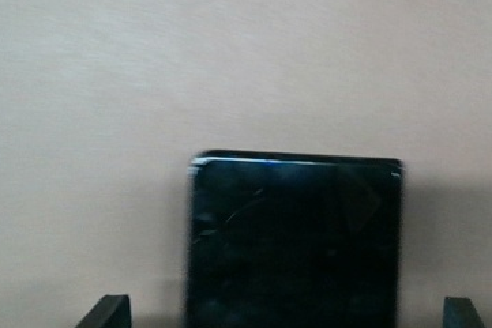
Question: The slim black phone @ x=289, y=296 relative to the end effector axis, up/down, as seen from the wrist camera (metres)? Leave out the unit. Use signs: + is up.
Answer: 0.005

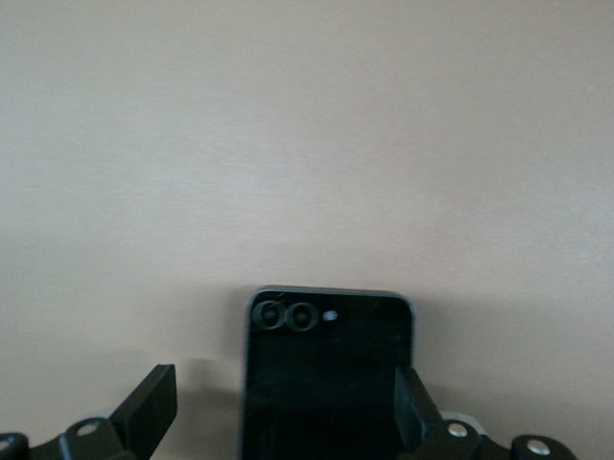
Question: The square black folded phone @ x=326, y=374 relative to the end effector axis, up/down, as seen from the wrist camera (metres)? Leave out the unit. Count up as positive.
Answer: 0.007

